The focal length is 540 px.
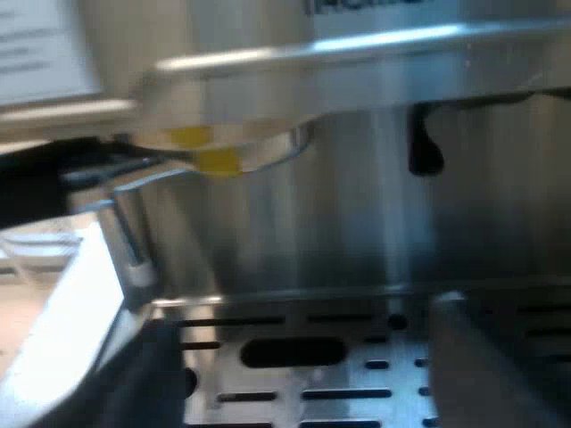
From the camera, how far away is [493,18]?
118 mm

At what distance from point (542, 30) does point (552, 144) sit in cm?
14.8

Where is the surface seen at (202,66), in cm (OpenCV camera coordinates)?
(-2.1, -3.7, 12.8)

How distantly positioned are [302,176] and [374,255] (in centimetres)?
6.5

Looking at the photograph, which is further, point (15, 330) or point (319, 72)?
point (15, 330)

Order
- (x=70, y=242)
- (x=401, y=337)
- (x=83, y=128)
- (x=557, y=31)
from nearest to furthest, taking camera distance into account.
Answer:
(x=557, y=31), (x=83, y=128), (x=401, y=337), (x=70, y=242)

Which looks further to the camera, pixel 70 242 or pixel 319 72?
pixel 70 242

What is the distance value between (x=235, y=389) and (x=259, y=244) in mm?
78

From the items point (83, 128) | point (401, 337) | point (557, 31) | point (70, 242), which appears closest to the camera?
point (557, 31)

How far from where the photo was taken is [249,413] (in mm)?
256

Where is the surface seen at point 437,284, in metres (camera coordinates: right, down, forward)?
(0.080, 0.034, 0.302)

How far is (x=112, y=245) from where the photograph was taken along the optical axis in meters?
0.31

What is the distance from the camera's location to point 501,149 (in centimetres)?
25.5

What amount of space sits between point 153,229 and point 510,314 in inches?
7.60

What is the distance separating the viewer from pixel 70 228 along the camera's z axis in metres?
0.38

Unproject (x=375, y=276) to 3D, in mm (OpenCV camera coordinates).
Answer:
(46, 30, 311)

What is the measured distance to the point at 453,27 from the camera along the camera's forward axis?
0.12 meters

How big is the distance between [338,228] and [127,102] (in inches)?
6.80

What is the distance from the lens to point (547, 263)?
294mm

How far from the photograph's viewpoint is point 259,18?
0.394 feet

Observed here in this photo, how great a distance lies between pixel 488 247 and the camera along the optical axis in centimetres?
29.1

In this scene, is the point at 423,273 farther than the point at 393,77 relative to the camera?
Yes

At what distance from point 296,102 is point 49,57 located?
2.32 inches
